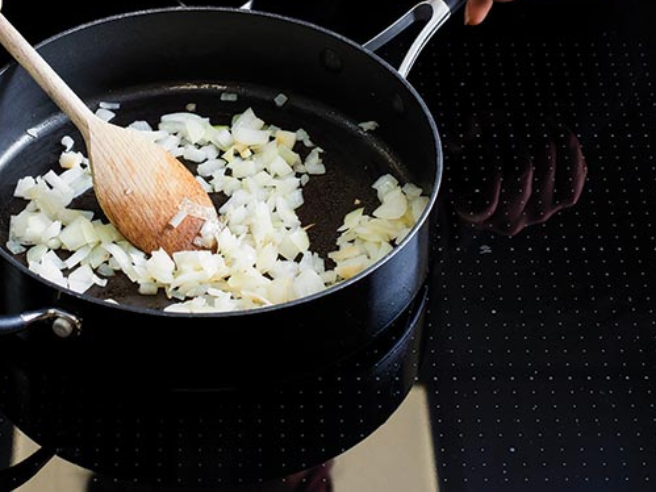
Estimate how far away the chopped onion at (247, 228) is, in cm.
92.6
